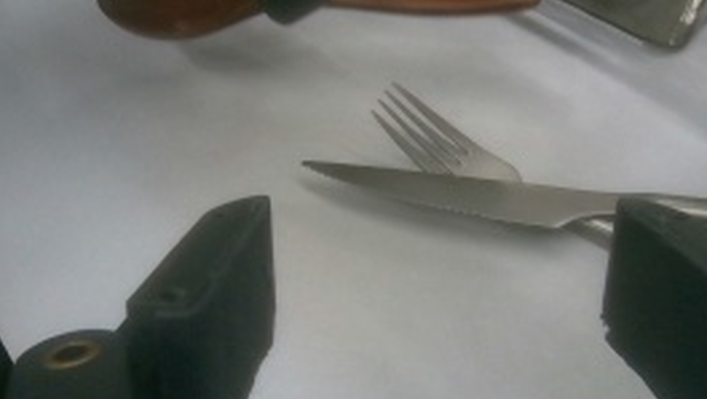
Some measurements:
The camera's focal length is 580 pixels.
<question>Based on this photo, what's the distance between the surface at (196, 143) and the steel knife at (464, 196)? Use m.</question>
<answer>about 0.118m</answer>
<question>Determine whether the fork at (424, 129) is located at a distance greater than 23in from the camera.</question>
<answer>nope</answer>
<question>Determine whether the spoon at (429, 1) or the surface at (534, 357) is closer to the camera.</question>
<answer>the surface at (534, 357)</answer>
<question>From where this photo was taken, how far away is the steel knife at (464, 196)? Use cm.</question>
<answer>about 20.7cm</answer>
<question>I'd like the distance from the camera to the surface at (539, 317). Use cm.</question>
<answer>about 19.2cm</answer>
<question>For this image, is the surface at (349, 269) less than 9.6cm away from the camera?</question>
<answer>nope</answer>
